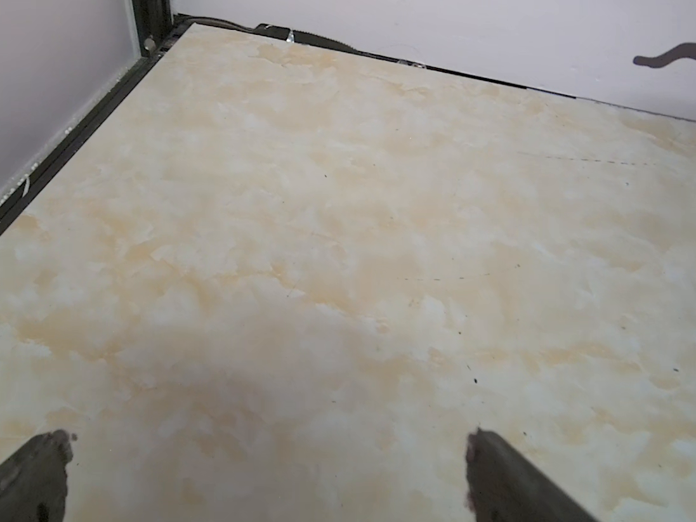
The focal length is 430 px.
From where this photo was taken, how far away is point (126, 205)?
About 23.8cm from the camera.
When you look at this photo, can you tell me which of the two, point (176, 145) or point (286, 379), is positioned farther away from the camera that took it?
Looks like point (176, 145).
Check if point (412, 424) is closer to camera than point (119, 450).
no
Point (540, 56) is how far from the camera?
It's about 42.4cm away.
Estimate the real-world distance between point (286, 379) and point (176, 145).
17.4cm
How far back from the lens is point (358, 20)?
Estimated at 40.3cm.
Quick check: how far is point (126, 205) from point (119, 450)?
Estimated: 13.3cm.
